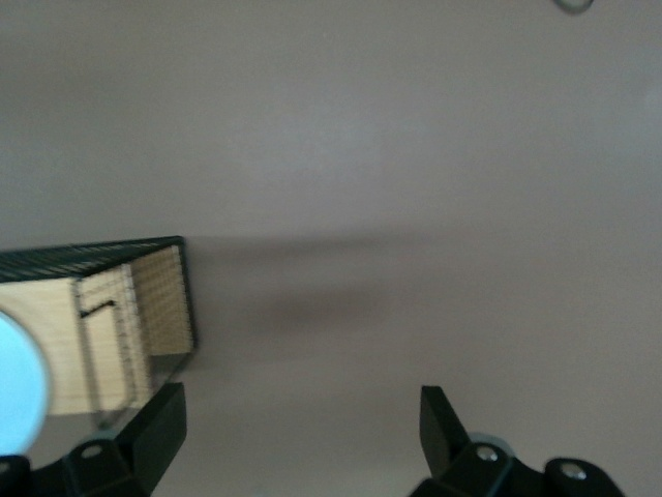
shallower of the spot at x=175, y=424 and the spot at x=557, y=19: spot at x=175, y=424
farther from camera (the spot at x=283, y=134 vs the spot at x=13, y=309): spot at x=283, y=134
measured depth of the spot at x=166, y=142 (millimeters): 521
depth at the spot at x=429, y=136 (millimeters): 531
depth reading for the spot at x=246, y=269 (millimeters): 551
